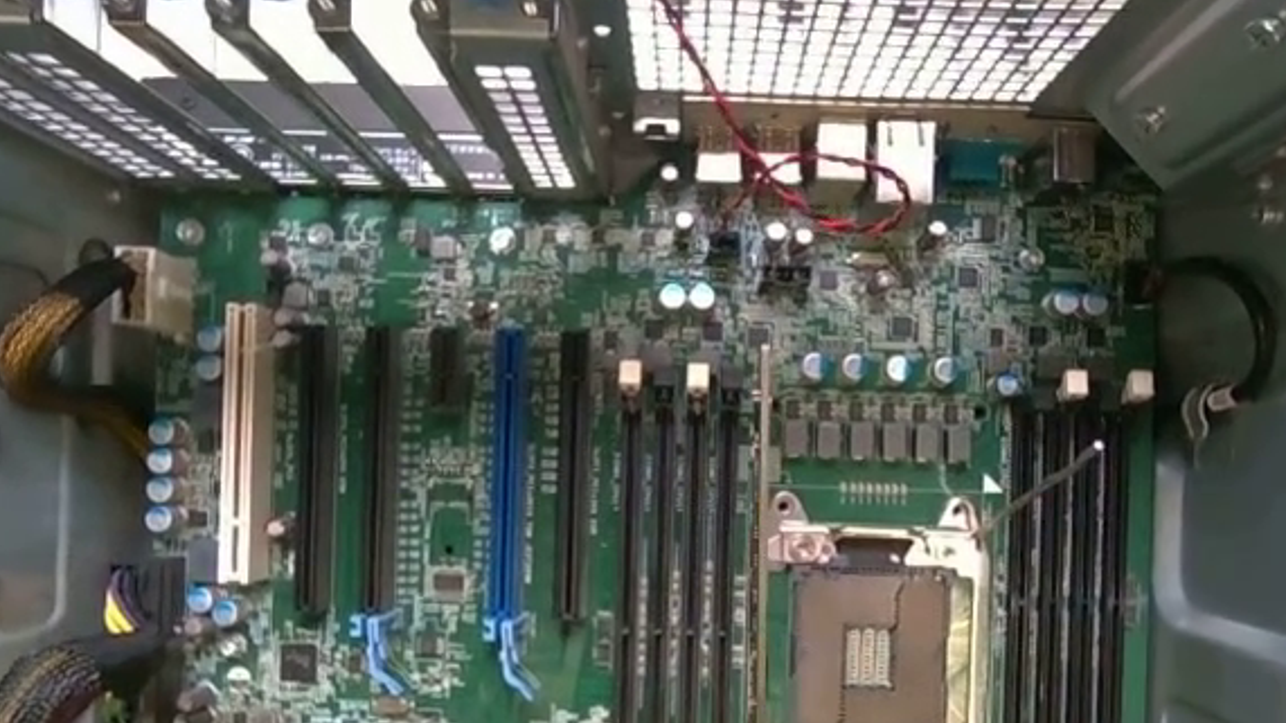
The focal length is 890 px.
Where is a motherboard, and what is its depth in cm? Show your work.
Location: (575, 512)
Edges: (189, 597), (1150, 562)
Size in pixels = √((1150 − 189)² + (597 − 562)²) = 962 px
Physical size ≈ 30.9 cm
Distance from the camera = focal length × physical size ÷ size in pixels = 890 × 30.9 ÷ 962 = 28.6 cm
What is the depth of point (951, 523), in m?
0.288
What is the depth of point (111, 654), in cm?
22.0
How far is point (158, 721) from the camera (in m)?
0.281
